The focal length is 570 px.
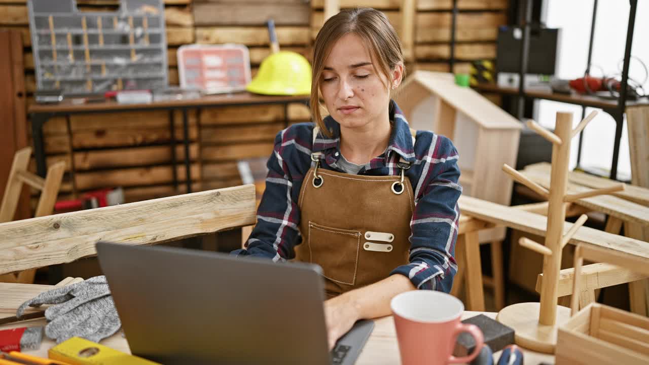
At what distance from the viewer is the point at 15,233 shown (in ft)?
3.95

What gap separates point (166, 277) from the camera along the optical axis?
792 millimetres

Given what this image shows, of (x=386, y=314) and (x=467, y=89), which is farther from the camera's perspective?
(x=467, y=89)

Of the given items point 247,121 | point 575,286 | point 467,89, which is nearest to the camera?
point 575,286

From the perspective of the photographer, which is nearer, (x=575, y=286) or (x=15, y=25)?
(x=575, y=286)

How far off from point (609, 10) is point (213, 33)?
8.31ft

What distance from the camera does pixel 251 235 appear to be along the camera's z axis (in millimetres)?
1496

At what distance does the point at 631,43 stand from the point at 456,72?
196 cm

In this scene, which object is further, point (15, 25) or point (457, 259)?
point (15, 25)

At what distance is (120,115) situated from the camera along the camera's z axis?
12.8ft

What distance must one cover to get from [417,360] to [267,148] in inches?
143

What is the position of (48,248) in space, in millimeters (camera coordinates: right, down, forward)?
(-609, 145, 1249)

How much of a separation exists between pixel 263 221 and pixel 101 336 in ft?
1.85

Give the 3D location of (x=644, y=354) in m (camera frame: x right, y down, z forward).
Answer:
(0.47, 0.25, 0.84)

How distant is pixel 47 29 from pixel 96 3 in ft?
1.32

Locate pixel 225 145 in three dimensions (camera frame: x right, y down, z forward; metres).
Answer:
(-0.74, -0.27, 4.22)

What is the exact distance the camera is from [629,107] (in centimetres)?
236

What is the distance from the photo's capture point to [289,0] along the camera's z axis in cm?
414

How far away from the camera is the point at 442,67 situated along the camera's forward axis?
429cm

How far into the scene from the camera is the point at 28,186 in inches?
139

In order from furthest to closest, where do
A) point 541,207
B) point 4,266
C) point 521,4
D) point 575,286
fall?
point 521,4 > point 541,207 > point 4,266 > point 575,286

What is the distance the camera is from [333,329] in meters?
0.98

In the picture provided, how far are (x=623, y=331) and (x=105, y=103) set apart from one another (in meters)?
3.08
